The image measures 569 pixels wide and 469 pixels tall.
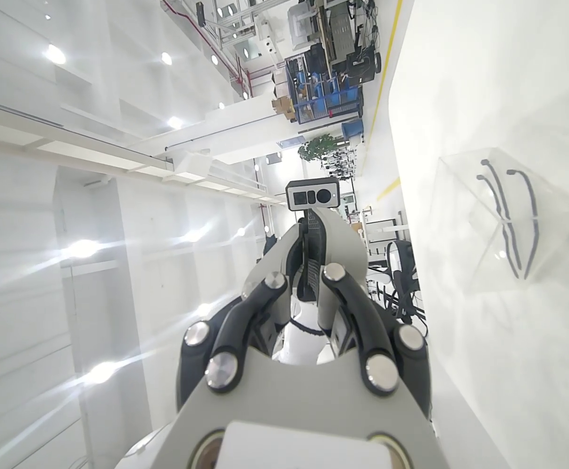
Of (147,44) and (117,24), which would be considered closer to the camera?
(117,24)

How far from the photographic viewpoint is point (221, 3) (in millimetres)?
3435

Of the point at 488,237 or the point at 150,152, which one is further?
the point at 150,152

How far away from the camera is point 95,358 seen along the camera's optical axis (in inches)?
154.15

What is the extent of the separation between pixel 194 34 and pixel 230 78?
1196 millimetres

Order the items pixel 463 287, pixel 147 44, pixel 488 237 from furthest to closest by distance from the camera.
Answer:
1. pixel 147 44
2. pixel 463 287
3. pixel 488 237

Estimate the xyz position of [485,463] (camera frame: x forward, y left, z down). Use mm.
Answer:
(1655, -1648, 1866)

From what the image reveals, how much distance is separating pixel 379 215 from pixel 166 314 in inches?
196.93

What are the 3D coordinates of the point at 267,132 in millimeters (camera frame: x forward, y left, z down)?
(5497, 417, -2740)

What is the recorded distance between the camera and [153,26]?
4574 mm

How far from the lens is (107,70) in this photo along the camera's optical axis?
385.7cm

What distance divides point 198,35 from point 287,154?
12.226 ft

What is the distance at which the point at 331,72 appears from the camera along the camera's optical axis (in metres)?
3.45

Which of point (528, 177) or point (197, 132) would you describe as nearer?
point (528, 177)

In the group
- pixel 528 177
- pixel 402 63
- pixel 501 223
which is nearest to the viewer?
pixel 528 177

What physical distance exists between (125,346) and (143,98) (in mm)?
4801

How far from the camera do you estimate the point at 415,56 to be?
288mm

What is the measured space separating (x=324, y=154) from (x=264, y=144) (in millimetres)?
1775

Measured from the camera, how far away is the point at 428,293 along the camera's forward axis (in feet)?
1.32

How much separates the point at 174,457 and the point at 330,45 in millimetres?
4453

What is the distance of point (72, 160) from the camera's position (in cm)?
374.8

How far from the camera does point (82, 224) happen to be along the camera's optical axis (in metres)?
4.13

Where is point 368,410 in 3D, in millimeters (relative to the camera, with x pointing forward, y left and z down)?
(53, -21, 43)
